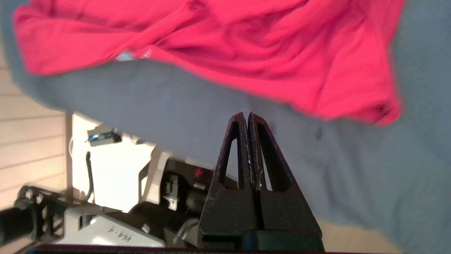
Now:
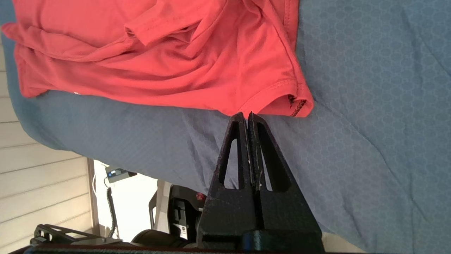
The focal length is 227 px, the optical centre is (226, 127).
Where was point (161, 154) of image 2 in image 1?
[200, 135]
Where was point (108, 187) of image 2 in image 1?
[87, 151]
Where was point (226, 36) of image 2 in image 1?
[314, 30]
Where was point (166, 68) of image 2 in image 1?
[233, 50]
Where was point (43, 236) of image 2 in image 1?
[29, 198]
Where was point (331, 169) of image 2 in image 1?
[391, 175]
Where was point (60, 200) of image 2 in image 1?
[33, 158]
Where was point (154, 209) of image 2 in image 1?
[144, 179]
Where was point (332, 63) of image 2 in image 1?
[418, 79]
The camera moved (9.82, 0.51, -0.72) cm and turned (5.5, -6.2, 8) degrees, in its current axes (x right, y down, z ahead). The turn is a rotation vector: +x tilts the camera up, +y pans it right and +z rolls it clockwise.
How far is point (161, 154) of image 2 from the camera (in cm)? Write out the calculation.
Match in image 1: (200, 135)
Lens distortion: small
With the camera's turn undone = (200, 135) rotated by (-5.5, 6.2, -8) degrees = (227, 159)
Shift in x = 227 - 161 = 66 px
Pixels from centre = 227 - 226 = 1 px
Depth = (focal length * move right - pixels from centre * move ahead) / shift = (227 * 9.82 - 1 * (-0.72)) / 66 = (2229.14 - (-0.72)) / 66 = 2229.86 / 66 = 33.8 cm
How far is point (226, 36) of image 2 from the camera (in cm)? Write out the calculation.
Match in image 1: (314, 30)
Lens distortion: small
With the camera's turn undone = (314, 30) rotated by (-5.5, 6.2, -8) degrees = (326, 38)
Shift in x = 326 - 226 = 100 px
Pixels from centre = 326 - 226 = 100 px
Depth = (focal length * move right - pixels from centre * move ahead) / shift = (227 * 9.82 - 100 * (-0.72)) / 100 = (2229.14 - (-72)) / 100 = 2301.14 / 100 = 23.0 cm
